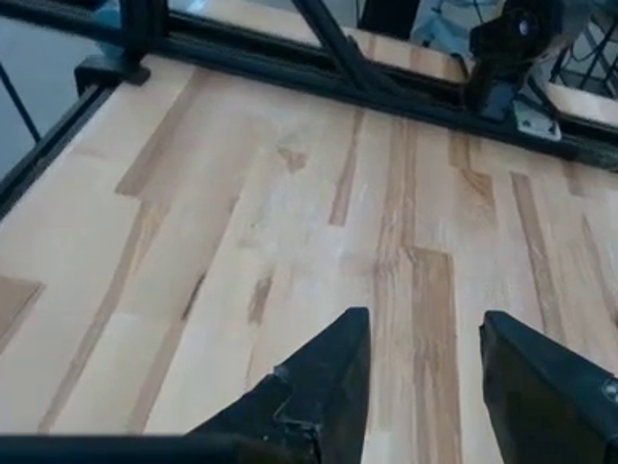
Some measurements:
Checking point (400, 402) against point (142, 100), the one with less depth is point (400, 402).
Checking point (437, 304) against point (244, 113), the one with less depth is point (437, 304).
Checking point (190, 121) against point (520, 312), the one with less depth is point (520, 312).
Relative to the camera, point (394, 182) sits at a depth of 46.4 cm.
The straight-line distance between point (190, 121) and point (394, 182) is 19.0 cm.
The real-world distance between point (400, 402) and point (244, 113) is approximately 31.1 cm.
